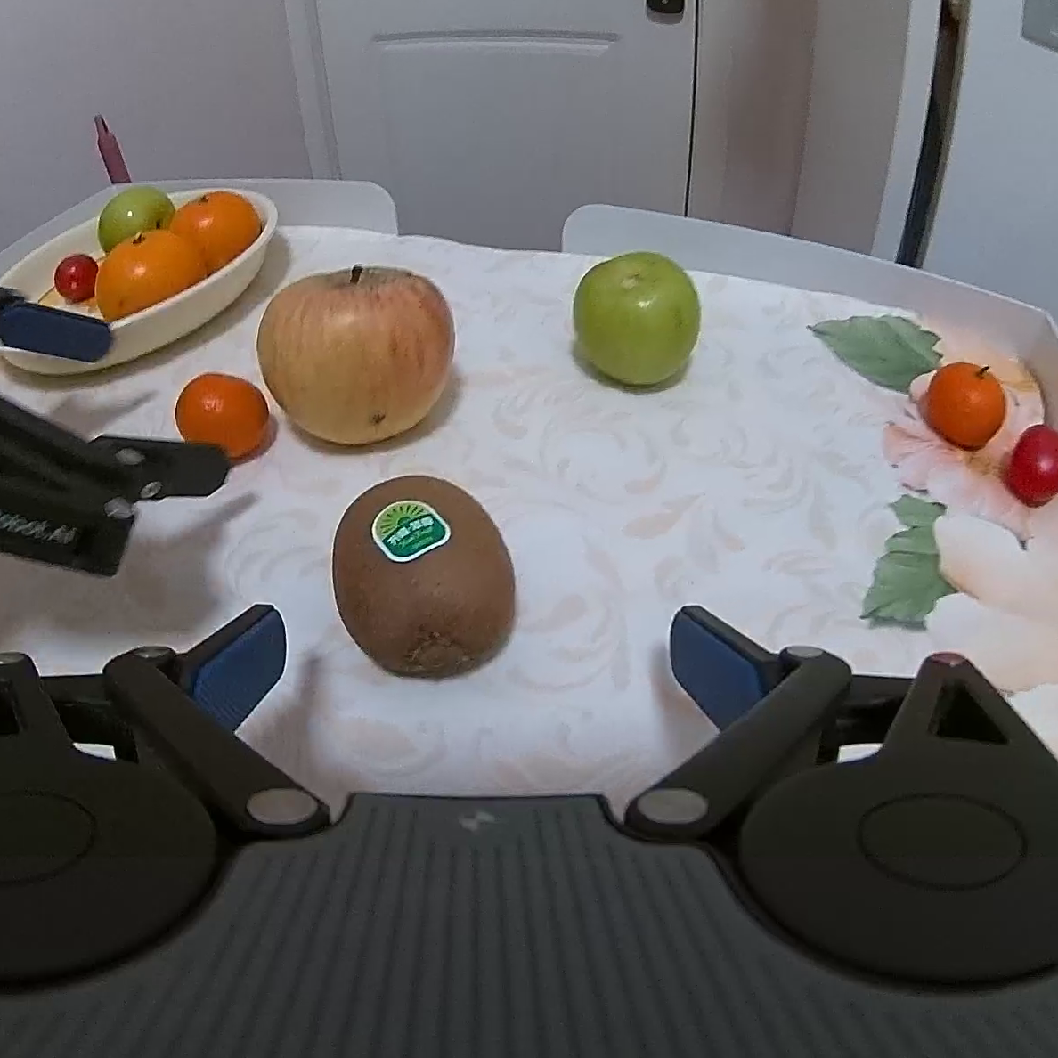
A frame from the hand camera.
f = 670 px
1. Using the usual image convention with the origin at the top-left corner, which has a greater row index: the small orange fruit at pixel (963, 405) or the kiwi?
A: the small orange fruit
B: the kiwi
B
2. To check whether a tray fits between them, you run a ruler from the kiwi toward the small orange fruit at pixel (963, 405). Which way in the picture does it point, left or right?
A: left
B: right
B
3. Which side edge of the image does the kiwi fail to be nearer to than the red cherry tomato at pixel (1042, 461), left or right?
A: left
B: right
B
